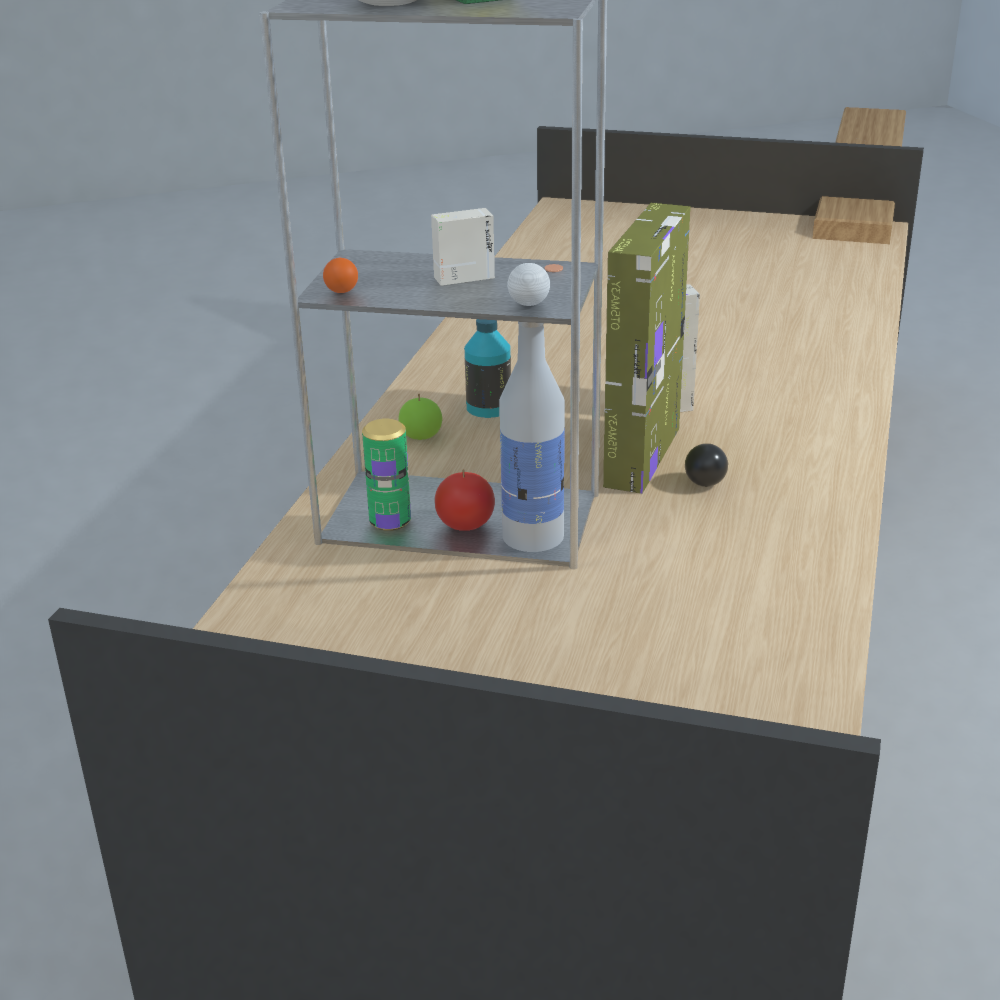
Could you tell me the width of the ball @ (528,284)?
Roughly 4 cm.
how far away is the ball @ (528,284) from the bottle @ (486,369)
Roughly 47 cm.
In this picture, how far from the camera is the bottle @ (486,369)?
It's roughly 196 cm from the lens.
